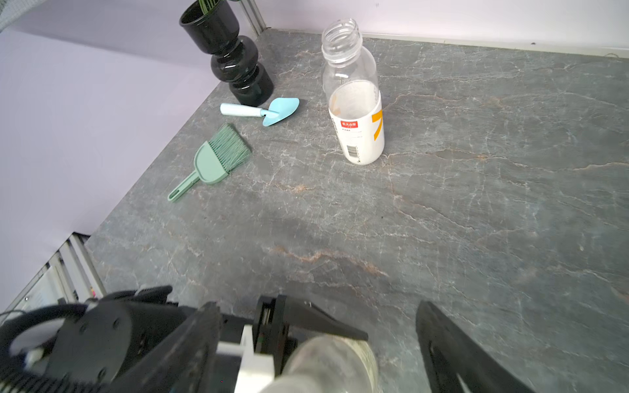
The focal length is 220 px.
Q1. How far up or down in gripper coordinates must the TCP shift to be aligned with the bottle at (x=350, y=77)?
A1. Move 8.4 centimeters up.

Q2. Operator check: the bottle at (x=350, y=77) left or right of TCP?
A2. Pretty sure it's right.

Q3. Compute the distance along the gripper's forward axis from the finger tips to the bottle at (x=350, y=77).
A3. 20.0 centimeters from the fingertips.

